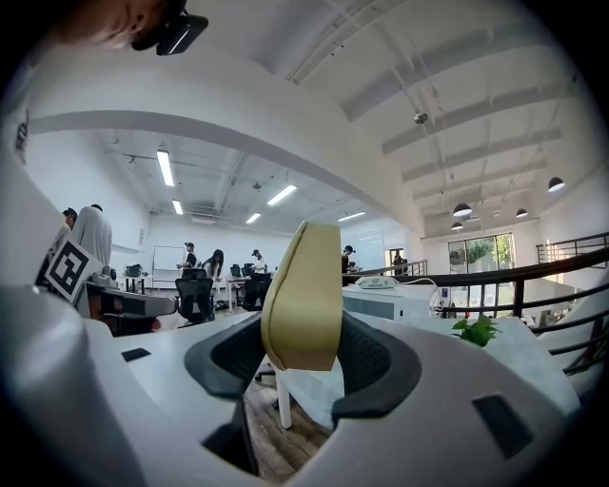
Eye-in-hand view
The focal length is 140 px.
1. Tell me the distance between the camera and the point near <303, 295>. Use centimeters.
about 8 centimeters
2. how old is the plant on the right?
Can't tell the plant's age from a photo.
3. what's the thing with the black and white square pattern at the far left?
It's a printed fiducial-style marker on a white square.
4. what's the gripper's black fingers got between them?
a yellowish-tan object
